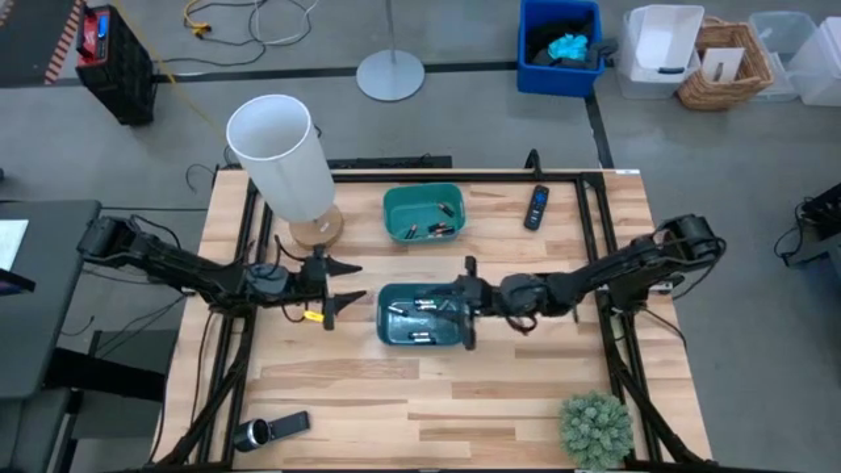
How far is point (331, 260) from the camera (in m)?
0.885
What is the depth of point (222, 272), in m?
0.807
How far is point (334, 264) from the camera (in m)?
0.887
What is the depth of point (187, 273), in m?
0.771
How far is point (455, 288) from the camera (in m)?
0.853
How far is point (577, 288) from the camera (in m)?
0.753
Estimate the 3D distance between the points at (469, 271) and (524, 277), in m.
0.135
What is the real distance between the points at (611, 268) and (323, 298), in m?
0.549
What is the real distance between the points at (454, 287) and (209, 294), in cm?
51.1
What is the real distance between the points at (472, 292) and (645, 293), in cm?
39.5
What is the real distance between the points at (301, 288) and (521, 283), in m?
0.427
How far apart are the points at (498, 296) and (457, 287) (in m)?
0.088
